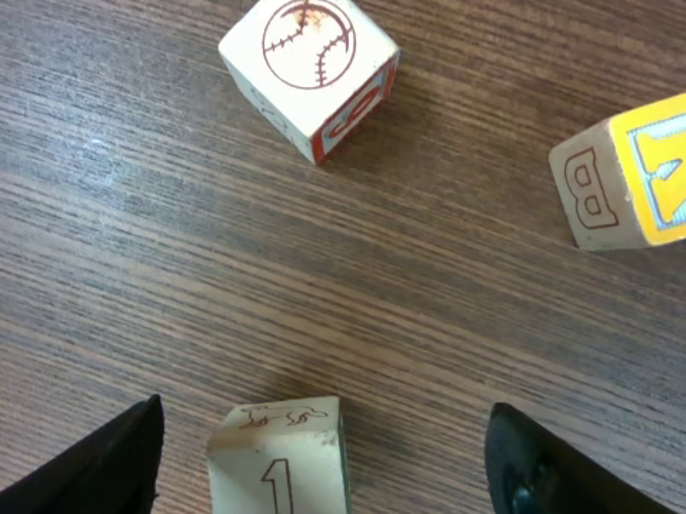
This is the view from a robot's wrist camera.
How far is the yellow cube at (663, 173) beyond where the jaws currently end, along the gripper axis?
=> 2.7cm
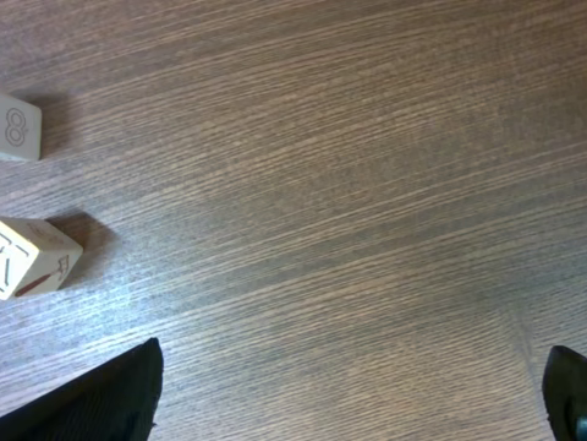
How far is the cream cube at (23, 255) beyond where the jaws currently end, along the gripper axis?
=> 8.8cm
